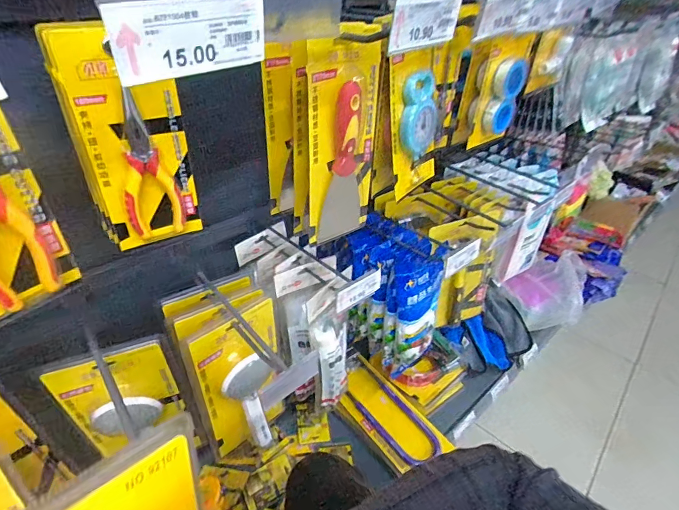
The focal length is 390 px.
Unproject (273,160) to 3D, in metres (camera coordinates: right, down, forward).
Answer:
(-0.089, -0.129, 0.534)

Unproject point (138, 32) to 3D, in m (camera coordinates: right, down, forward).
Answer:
(-0.104, -0.115, 0.203)

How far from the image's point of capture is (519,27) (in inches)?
17.36

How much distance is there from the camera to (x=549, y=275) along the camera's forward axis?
1210 mm

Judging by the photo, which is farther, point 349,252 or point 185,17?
point 349,252

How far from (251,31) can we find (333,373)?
0.59 meters

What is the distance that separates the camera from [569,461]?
3.666 feet

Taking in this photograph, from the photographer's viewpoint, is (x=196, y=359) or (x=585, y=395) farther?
(x=585, y=395)

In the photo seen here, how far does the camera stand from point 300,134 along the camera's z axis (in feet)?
1.53

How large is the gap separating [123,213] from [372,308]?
484 millimetres

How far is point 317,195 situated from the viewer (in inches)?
19.28

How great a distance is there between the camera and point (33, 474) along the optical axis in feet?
1.76

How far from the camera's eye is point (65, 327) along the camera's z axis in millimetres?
581

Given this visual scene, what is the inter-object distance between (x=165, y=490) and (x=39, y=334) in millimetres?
481

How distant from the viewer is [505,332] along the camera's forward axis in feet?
3.73

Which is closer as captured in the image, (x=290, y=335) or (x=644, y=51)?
(x=290, y=335)

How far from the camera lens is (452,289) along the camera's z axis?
0.90m

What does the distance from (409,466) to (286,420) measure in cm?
32.1

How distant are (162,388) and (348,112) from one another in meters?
0.47

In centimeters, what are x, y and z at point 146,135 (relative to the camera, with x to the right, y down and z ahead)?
(-18.6, -11.5, 38.0)

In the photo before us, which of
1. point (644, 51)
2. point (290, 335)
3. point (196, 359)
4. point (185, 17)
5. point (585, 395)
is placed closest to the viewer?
point (185, 17)

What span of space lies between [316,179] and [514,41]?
0.36m

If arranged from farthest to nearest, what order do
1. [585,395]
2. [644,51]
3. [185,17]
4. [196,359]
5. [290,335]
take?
[585,395], [644,51], [290,335], [196,359], [185,17]
